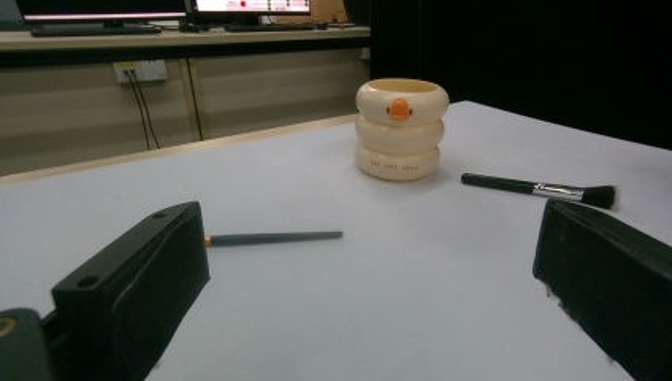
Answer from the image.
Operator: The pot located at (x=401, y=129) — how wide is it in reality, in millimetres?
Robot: approximately 99 millimetres
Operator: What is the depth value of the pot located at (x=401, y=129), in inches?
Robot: approximately 14.3 inches
